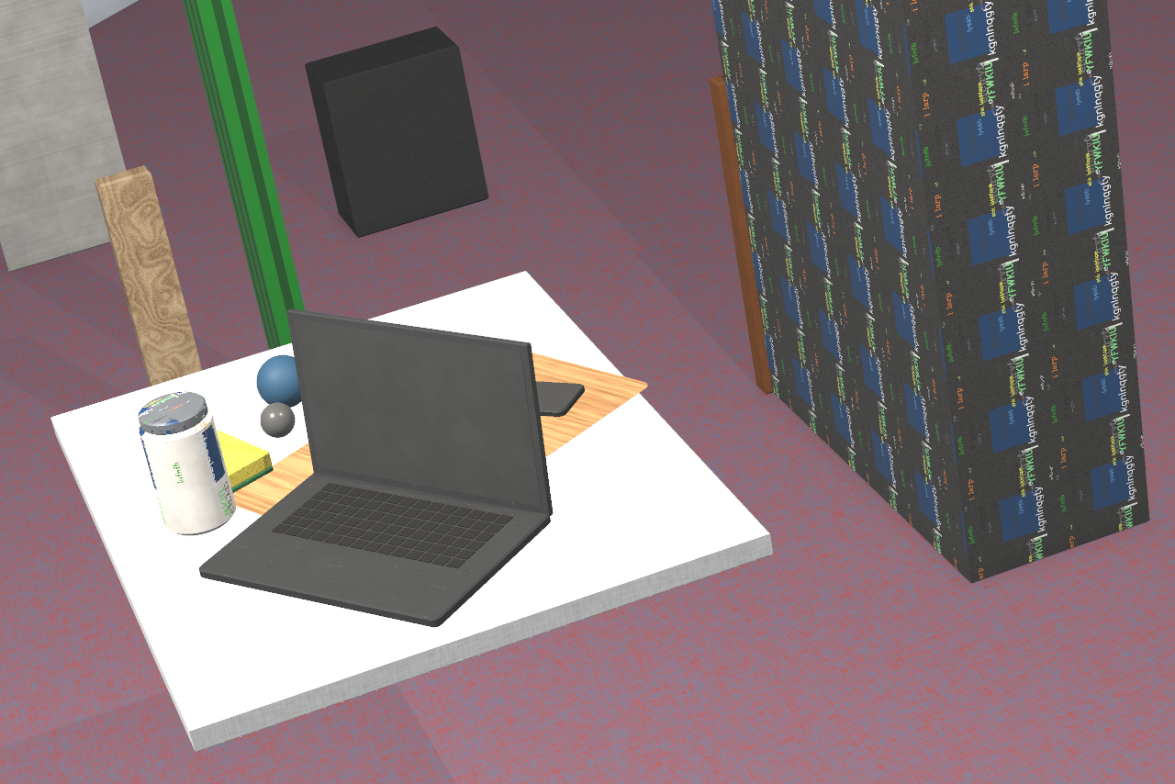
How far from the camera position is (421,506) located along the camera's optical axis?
3.123 metres

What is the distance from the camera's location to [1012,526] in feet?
14.016

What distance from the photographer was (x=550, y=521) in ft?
10.056

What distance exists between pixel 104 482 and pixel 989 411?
4.802ft

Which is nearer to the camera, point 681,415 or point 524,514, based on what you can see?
point 524,514

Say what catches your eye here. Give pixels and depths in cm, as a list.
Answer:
- ball (277,420): 333.4 cm

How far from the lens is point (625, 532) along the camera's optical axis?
302.3 cm

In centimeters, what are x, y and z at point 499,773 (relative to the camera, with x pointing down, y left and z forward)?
(56.3, 12.9, 405.2)

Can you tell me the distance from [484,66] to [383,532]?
371.4 cm

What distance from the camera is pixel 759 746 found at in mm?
4003

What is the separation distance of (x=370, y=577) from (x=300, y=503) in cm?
21.3

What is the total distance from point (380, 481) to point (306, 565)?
0.179m

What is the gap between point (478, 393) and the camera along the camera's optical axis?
3046 mm

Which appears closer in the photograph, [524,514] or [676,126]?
[524,514]

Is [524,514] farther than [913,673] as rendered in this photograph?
No

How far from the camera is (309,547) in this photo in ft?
10.119

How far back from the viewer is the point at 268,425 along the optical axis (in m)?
3.337

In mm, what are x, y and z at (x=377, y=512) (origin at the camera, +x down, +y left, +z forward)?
(138, 239, 3127)
